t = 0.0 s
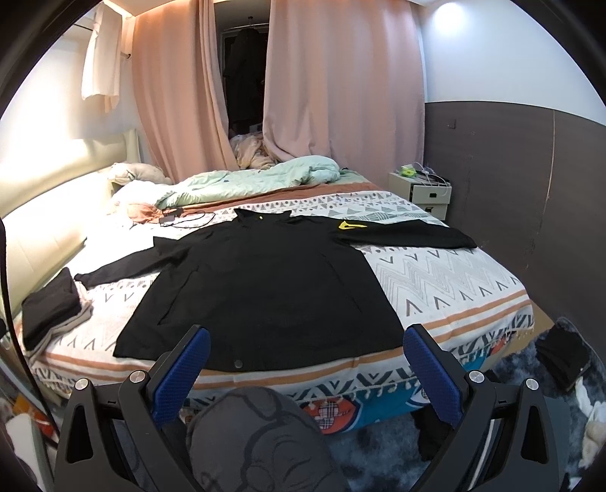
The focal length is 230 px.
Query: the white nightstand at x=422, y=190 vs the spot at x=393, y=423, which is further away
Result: white nightstand at x=422, y=190
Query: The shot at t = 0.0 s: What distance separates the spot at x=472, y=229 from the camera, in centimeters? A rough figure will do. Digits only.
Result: 141
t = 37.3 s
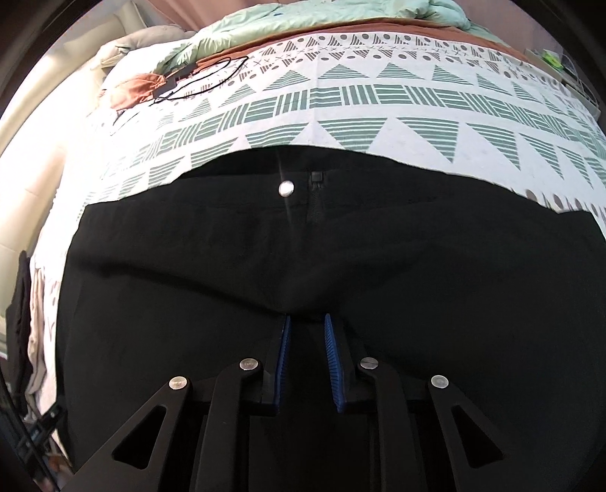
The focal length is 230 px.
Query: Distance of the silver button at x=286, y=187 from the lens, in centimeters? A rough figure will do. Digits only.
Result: 15
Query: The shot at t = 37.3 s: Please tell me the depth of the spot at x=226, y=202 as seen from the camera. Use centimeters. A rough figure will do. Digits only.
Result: 15
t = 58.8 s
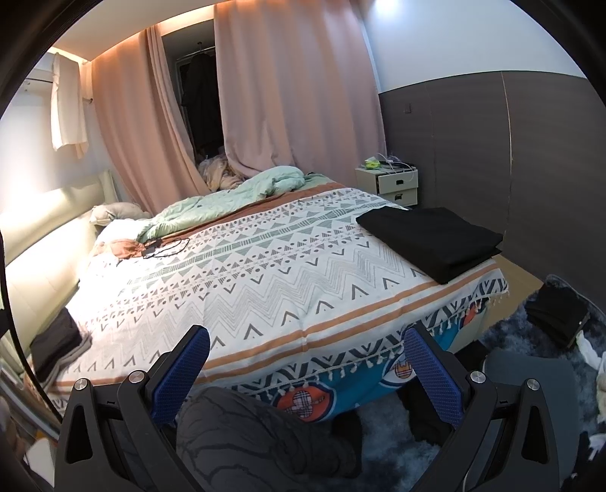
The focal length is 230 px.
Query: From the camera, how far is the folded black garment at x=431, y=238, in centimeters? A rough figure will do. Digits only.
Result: 50
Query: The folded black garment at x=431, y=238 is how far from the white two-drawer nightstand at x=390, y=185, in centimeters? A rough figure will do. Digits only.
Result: 131
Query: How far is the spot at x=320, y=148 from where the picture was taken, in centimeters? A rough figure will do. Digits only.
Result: 179
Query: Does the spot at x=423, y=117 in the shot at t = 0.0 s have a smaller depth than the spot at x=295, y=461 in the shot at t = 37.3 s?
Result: no
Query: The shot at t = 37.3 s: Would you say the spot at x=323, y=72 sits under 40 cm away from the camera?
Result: yes
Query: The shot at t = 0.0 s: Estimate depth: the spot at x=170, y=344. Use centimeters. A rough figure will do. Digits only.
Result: 36
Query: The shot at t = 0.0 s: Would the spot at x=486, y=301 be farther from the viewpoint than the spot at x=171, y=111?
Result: no
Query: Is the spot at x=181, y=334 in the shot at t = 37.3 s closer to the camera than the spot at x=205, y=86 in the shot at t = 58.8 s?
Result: yes
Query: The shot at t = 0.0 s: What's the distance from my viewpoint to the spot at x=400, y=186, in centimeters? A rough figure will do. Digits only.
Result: 166
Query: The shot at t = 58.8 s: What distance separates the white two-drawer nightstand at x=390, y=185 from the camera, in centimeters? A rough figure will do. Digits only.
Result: 165
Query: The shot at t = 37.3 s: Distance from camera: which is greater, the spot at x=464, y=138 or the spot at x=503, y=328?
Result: spot at x=464, y=138
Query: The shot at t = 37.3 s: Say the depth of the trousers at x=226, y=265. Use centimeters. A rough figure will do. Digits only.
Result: 13
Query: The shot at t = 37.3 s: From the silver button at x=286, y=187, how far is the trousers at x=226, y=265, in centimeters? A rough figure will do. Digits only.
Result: 6
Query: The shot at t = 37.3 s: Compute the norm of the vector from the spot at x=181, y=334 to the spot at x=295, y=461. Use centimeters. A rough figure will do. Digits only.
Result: 9
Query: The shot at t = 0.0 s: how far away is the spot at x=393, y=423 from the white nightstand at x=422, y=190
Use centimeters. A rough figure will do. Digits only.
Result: 154
